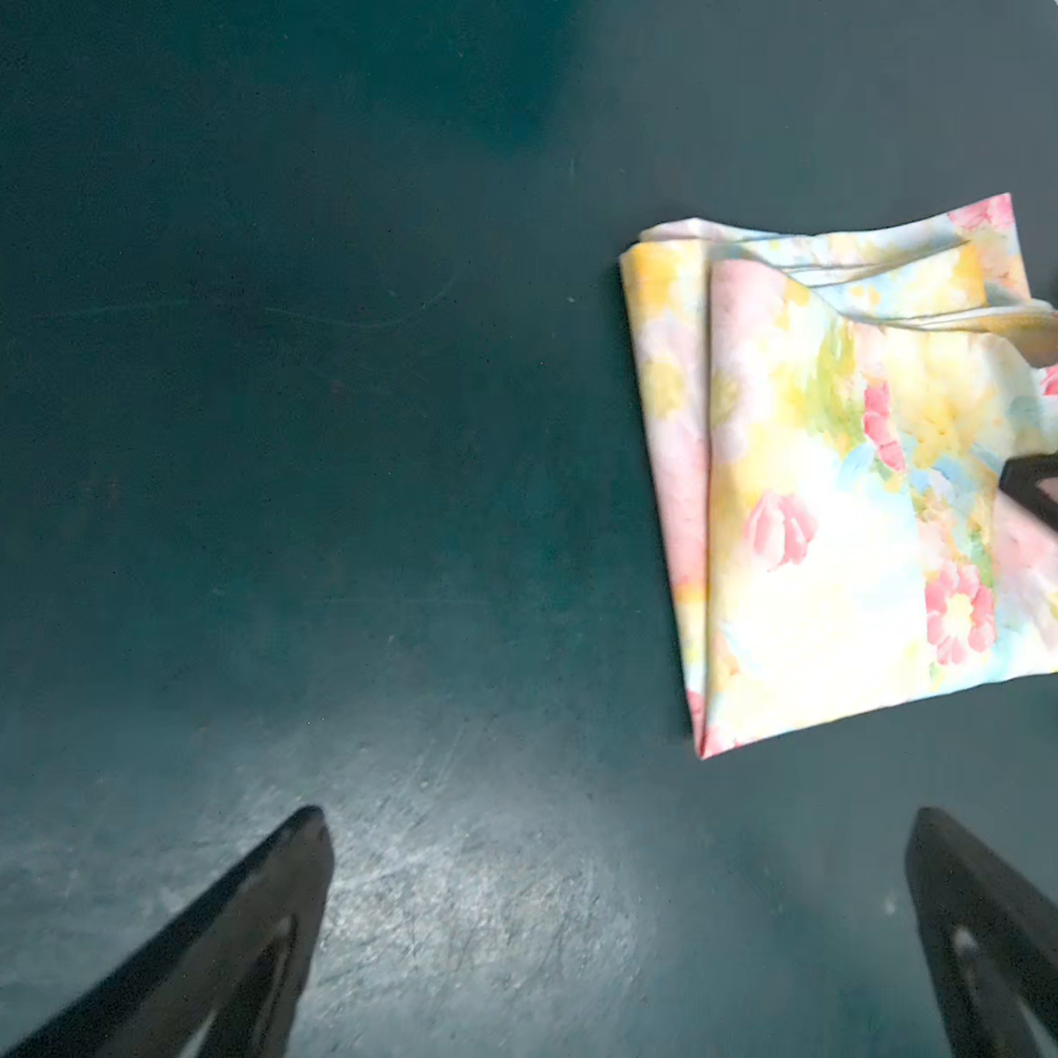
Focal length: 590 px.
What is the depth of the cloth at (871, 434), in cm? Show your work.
Real size ≈ 20.0 cm
Edges: (840, 234), (912, 699)
Size in the image = sqrt((912 - 840)^2 + (699 - 234)^2) = 471 px
Depth = focal length * real size / size in the image = 590 * 20.0 / 471 = 25.1 cm
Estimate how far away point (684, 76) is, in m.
0.243
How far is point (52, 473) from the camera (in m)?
0.144
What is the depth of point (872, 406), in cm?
25.9
